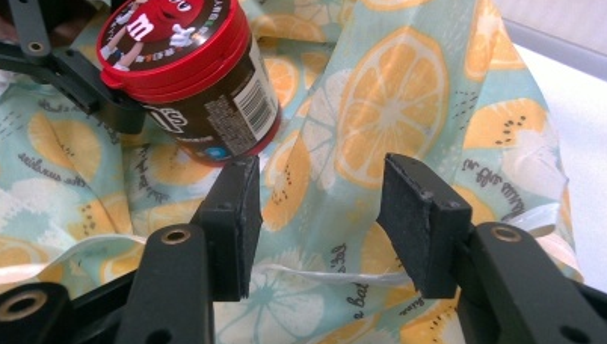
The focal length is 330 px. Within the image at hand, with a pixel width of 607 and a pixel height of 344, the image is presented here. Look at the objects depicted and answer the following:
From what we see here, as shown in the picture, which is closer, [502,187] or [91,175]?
[502,187]

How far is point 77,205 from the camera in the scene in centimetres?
16.5

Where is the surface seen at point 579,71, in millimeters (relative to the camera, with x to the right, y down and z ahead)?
(145, -53, 171)

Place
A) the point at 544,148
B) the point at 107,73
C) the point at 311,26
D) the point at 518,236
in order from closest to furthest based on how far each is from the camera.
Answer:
1. the point at 518,236
2. the point at 544,148
3. the point at 107,73
4. the point at 311,26

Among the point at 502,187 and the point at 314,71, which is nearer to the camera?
the point at 502,187

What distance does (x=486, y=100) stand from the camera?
10.7cm

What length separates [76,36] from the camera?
165 mm

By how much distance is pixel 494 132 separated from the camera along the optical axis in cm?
10.2

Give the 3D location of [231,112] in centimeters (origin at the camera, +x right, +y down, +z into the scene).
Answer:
(-3.3, -2.7, 15.1)

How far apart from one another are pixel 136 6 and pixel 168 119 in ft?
0.17

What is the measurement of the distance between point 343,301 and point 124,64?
0.12 metres

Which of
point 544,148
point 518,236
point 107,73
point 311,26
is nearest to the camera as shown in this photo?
point 518,236

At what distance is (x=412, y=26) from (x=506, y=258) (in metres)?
0.09

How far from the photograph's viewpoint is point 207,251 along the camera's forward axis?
0.213 ft

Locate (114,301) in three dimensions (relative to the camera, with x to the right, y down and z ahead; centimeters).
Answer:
(-3.6, 2.5, 6.2)

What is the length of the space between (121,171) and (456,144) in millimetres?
170

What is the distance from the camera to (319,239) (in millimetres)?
120

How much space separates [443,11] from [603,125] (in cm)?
10.7

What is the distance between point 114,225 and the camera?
0.555 ft

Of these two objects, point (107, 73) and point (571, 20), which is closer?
point (107, 73)

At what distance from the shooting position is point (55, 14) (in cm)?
15.6

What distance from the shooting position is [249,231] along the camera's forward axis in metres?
0.08

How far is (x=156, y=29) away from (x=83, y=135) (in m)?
0.08
